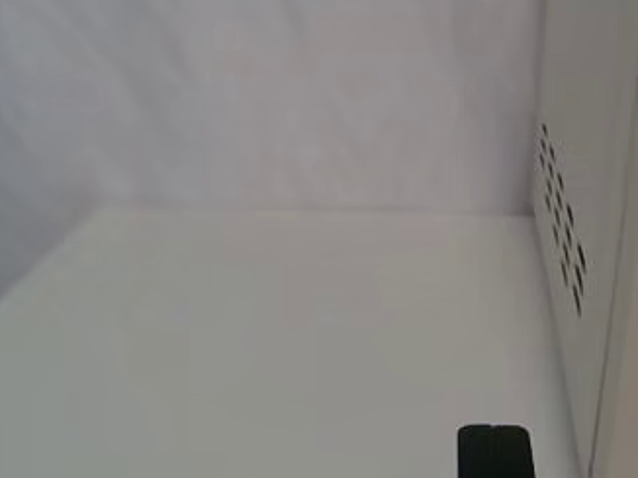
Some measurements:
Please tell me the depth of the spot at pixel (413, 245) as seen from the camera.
0.504 m

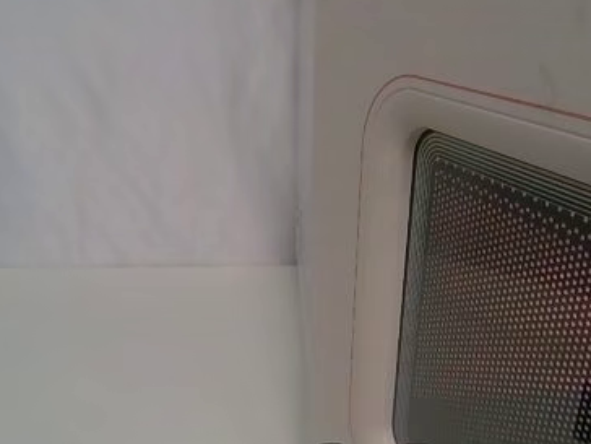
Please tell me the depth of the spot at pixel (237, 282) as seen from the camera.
0.549 m

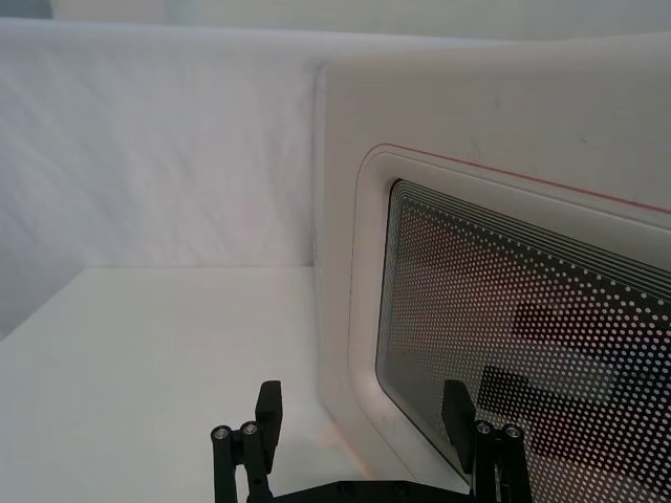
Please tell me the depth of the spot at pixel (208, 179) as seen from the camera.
0.522 m

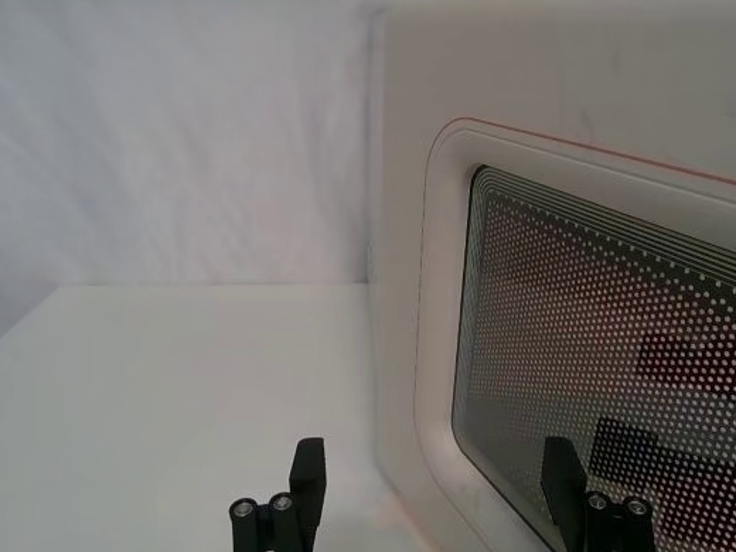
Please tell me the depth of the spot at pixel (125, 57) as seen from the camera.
0.483 m

